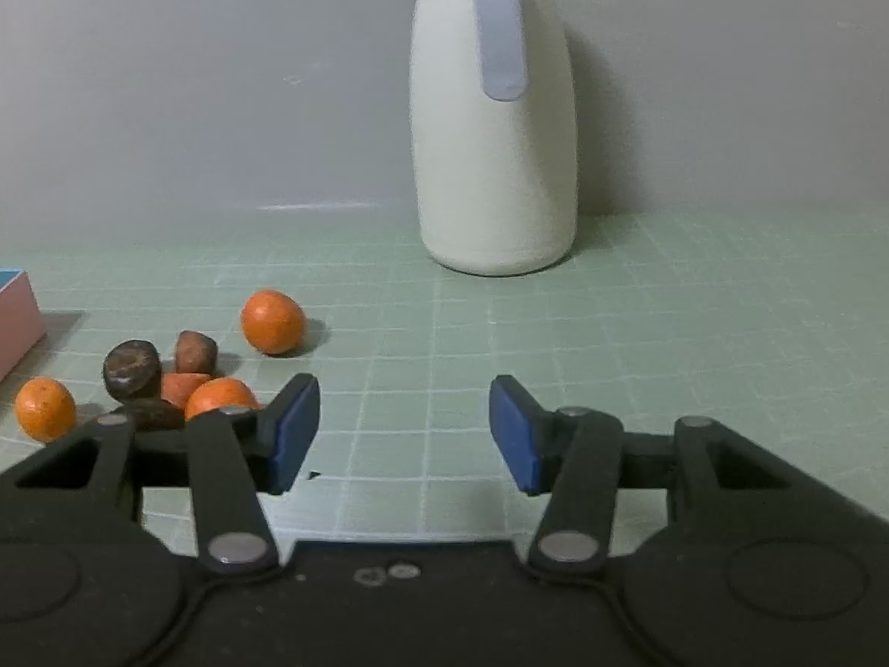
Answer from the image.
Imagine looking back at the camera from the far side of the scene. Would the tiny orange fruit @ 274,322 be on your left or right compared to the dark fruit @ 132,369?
left
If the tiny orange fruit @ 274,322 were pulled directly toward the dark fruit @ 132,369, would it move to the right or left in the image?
left
